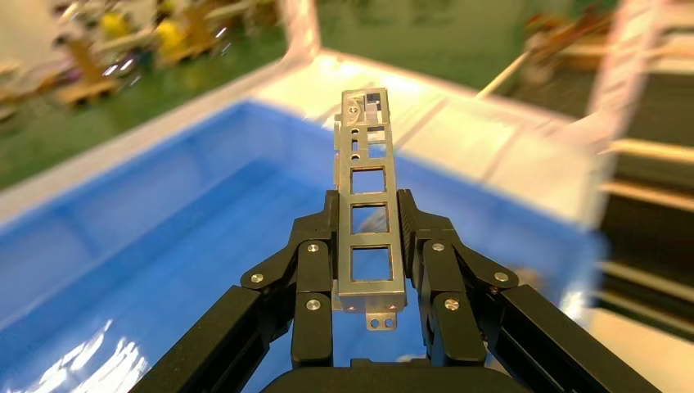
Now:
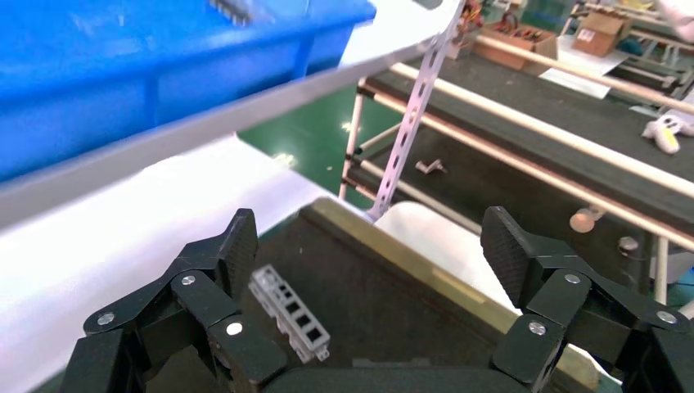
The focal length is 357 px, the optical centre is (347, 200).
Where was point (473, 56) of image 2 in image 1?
[562, 72]
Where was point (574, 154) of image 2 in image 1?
out of view
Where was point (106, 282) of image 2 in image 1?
out of view
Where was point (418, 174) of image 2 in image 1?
hidden
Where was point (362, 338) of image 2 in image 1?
out of view
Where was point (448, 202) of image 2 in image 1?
hidden
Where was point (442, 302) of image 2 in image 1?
out of view
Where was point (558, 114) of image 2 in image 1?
out of view
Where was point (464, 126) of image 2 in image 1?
hidden
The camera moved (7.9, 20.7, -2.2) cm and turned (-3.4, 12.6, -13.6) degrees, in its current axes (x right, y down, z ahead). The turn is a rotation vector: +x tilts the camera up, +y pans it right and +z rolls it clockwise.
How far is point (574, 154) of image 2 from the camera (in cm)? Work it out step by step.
Same point in image 1: out of view, so can't triangulate
Depth by eye: about 93.1 cm
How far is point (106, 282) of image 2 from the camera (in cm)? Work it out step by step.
Same point in image 1: out of view, so can't triangulate
Depth by eye: about 49.6 cm
